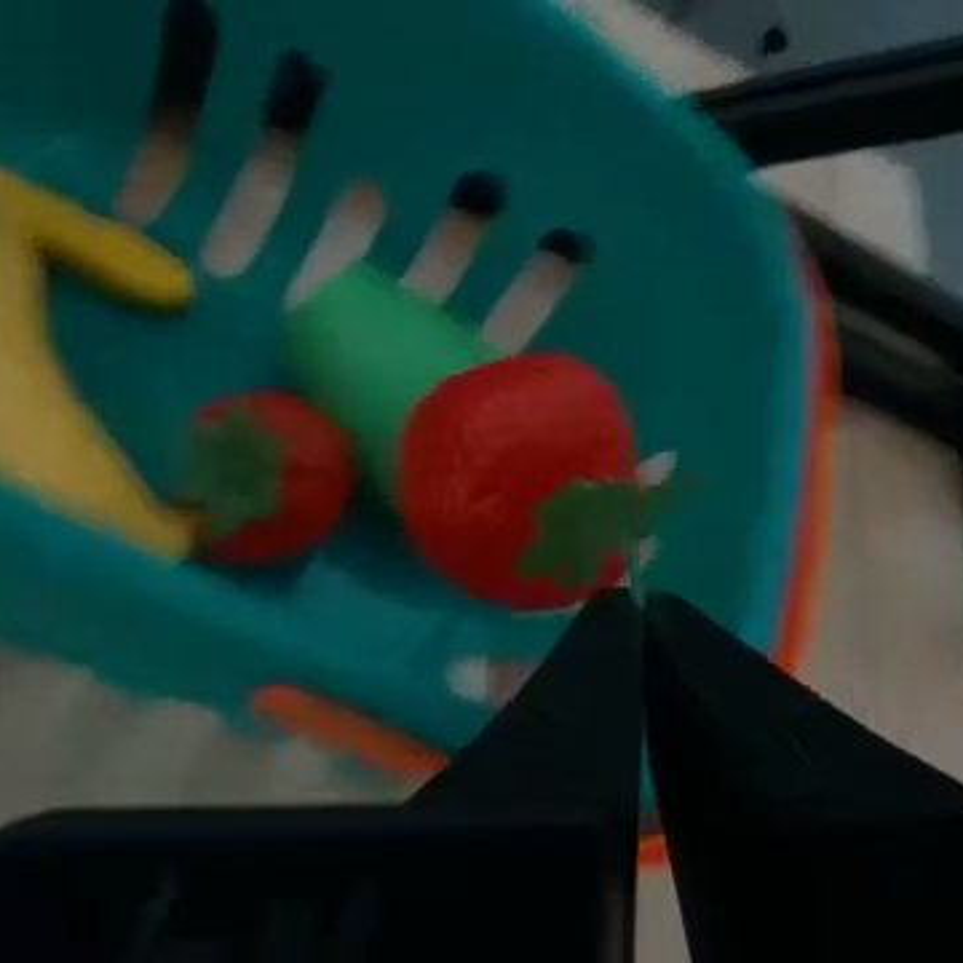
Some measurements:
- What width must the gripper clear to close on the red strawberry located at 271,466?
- I'd say 1.4 inches.
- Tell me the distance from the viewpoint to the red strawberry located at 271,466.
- Approximately 7.2 inches.
